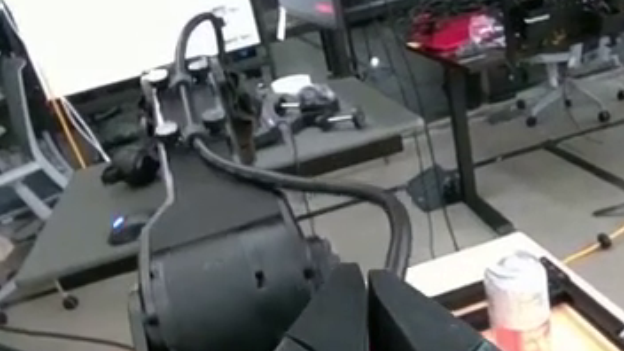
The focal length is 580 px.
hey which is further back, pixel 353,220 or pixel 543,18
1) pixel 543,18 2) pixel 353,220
2)
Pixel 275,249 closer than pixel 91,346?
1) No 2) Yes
2)
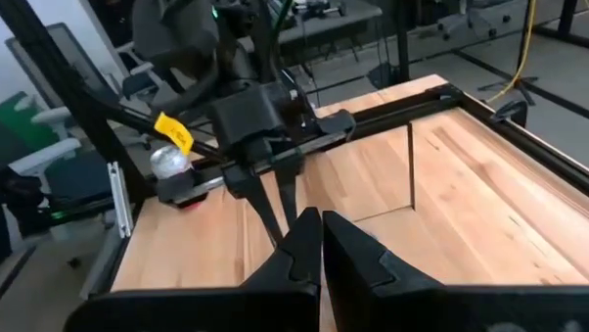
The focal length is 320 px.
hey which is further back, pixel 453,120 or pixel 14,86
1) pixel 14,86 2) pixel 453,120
1)
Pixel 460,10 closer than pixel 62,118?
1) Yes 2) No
2)
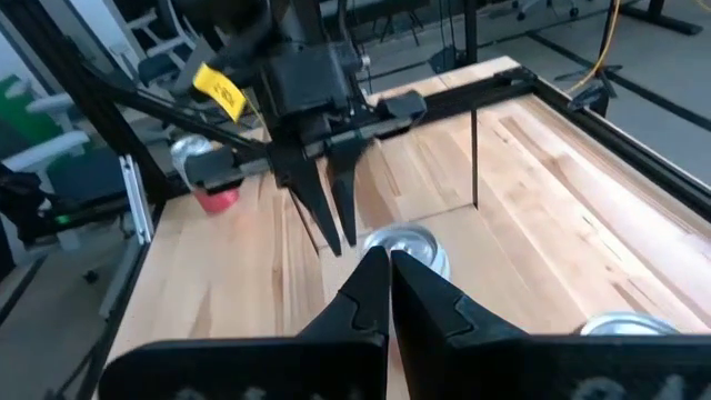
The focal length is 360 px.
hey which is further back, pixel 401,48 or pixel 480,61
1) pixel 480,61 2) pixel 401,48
2)
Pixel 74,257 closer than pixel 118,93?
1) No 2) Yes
1)
